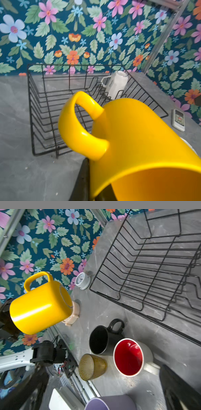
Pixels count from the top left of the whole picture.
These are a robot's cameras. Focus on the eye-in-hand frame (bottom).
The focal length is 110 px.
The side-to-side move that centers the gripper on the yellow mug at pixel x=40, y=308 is 112 millimeters left.
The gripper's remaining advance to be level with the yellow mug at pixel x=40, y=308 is 122 millimeters.
